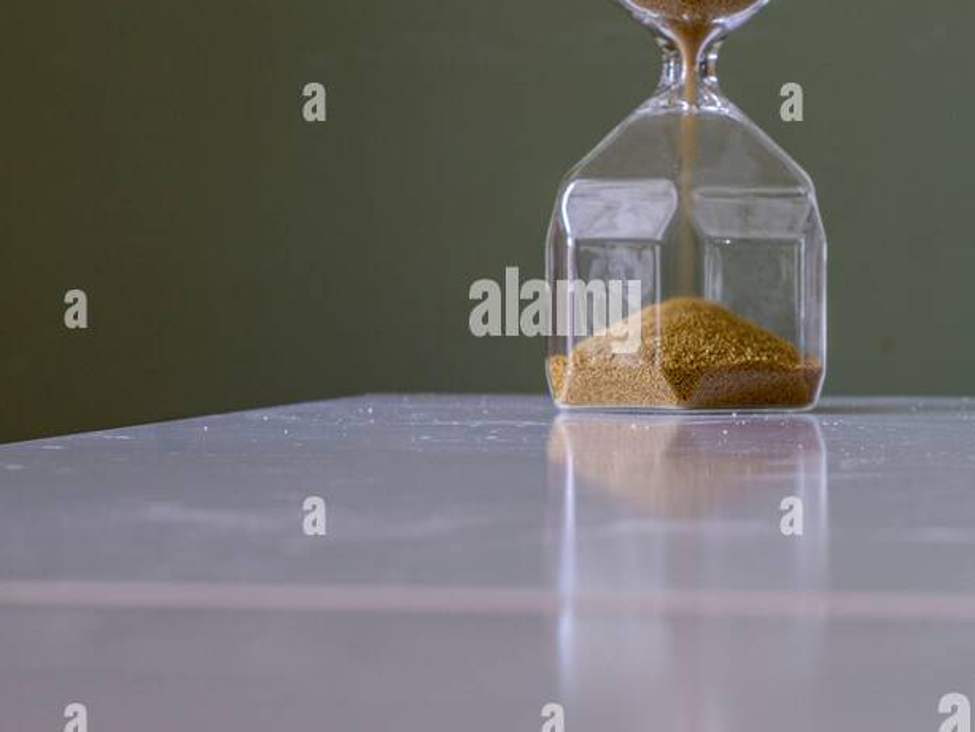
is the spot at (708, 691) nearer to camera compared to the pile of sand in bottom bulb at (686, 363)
Yes.

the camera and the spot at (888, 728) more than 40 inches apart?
No.

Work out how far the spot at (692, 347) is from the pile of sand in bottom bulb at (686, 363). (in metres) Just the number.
0.004

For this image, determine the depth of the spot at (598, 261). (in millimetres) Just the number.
769

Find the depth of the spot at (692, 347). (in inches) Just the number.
30.0

